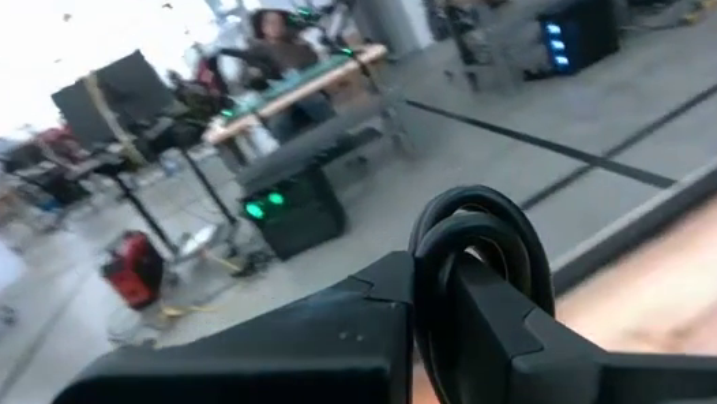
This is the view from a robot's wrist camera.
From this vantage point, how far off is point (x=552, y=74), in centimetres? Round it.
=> That's 340 cm.
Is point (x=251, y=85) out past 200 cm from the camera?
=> Yes.
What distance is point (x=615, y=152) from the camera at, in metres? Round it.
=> I'd estimate 2.14 m.
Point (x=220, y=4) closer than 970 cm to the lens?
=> Yes.
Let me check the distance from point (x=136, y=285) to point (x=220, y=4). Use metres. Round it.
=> Approximately 2.62 m.
